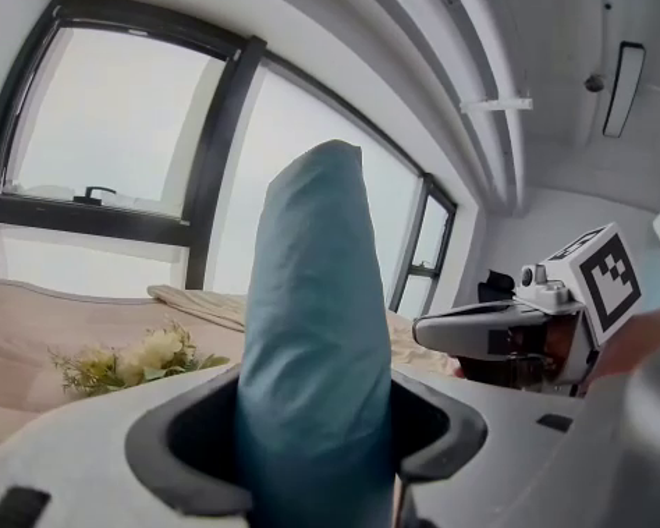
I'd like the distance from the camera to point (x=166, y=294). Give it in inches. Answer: Around 18.0 in.
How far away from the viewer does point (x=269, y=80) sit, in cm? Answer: Around 79.3 cm.
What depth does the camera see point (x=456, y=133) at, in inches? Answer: Around 54.4 in.
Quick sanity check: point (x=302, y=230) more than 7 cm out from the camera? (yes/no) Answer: Yes.
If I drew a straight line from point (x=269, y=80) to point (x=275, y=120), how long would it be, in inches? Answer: Around 8.4 in.
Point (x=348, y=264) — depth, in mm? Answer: Around 95 mm.
